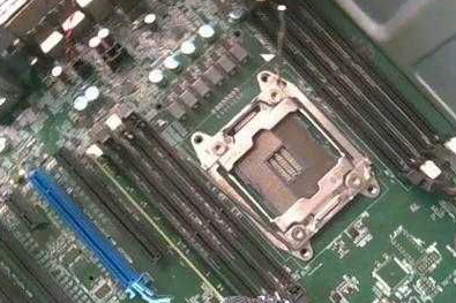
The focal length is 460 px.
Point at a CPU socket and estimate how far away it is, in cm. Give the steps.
Pixel: (282, 160)
Opposite edges: (237, 115), (334, 215)
Span in pixels = sqrt((334 - 237)**2 + (215 - 115)**2) = 139 px
Real span ~ 8.4 cm
Distance from the camera = focal length * real span / span in pixels = 460 * 8.4 / 139 = 27.8 cm
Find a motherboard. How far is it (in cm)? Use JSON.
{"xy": [221, 145], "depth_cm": 27.3}
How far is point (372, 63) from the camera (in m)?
0.28
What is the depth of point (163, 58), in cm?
28.3
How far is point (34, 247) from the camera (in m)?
0.28
